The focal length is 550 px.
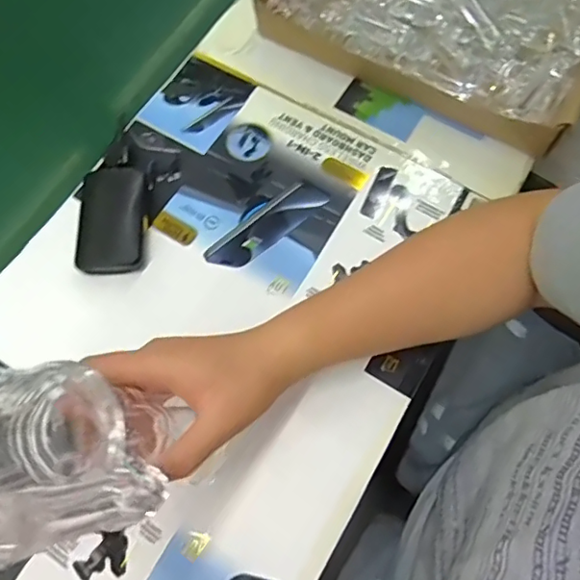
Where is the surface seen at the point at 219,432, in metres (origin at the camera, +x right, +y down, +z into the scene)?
(-0.039, 0.076, 0.317)

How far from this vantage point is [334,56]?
1.581 feet

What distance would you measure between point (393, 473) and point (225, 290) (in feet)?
1.052

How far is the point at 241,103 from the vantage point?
508mm

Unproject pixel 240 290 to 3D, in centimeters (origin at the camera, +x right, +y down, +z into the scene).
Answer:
(-4.1, -0.1, 45.6)

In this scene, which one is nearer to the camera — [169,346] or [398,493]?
[169,346]

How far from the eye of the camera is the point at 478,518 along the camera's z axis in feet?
1.154

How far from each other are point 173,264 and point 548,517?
0.318 m

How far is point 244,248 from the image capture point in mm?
467

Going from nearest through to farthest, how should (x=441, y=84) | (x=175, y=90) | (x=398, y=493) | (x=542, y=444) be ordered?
(x=542, y=444)
(x=441, y=84)
(x=175, y=90)
(x=398, y=493)

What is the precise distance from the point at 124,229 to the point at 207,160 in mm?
97

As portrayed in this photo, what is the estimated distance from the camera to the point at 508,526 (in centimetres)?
32.1

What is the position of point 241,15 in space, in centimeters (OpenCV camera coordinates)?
(-4.9, -27.2, 51.5)

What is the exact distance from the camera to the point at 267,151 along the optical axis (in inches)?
19.26

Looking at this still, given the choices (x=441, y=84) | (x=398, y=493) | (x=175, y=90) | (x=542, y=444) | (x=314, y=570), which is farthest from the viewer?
(x=398, y=493)

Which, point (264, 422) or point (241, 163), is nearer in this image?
point (264, 422)

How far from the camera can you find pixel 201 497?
1.342 ft

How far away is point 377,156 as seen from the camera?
0.486 m

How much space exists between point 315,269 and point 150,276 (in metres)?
0.138

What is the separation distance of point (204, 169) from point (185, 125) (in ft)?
0.176

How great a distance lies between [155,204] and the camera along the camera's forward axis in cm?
48.1

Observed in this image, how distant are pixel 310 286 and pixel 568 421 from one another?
210mm

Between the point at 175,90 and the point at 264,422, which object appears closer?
the point at 264,422
